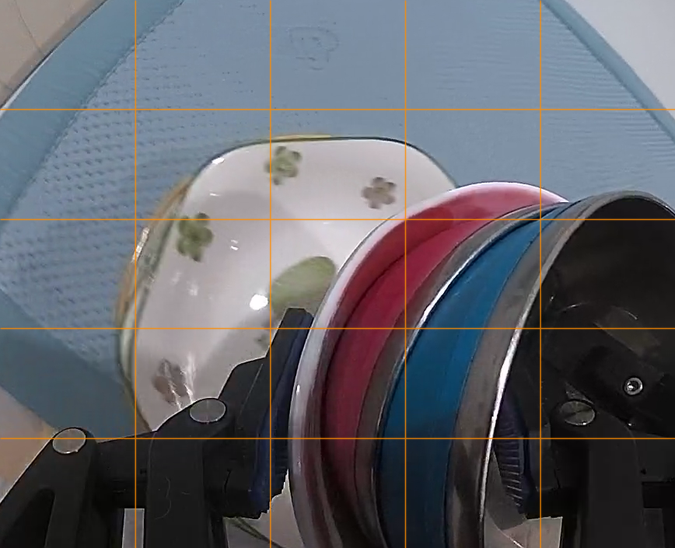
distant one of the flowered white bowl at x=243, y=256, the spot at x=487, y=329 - The flowered white bowl at x=243, y=256
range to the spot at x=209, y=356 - 190 millimetres
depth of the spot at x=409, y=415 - 85 millimetres
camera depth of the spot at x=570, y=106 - 342 millimetres
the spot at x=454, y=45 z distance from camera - 303 millimetres
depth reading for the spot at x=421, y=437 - 81 millimetres
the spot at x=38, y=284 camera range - 187 millimetres
